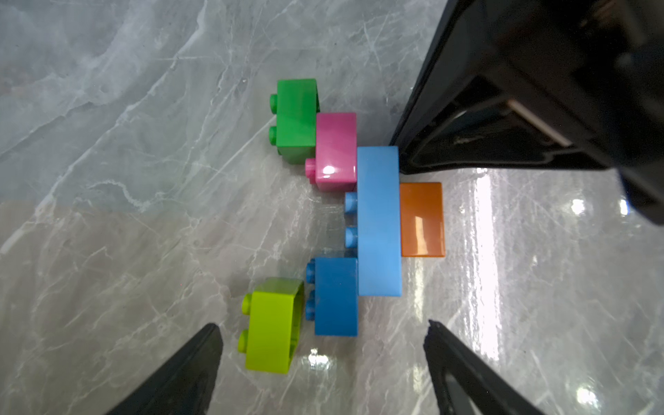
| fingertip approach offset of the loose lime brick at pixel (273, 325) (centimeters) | 0.9 |
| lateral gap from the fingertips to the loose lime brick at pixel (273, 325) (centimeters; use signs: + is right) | -2.4 |
